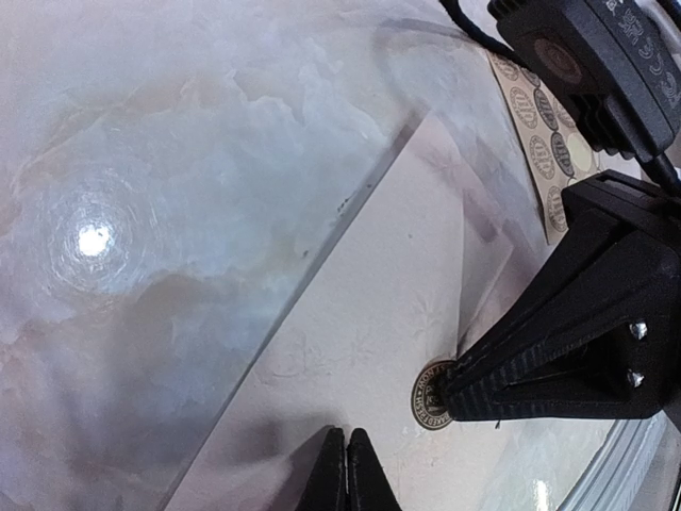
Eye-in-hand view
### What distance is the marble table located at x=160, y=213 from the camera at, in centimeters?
8.3 cm

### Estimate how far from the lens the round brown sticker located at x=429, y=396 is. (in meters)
0.117 m

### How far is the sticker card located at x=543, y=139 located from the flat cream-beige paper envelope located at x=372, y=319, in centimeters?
14.6 cm

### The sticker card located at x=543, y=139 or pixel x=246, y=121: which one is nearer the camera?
pixel x=246, y=121

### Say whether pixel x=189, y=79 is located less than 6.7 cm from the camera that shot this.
no

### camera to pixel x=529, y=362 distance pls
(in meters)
0.095 m

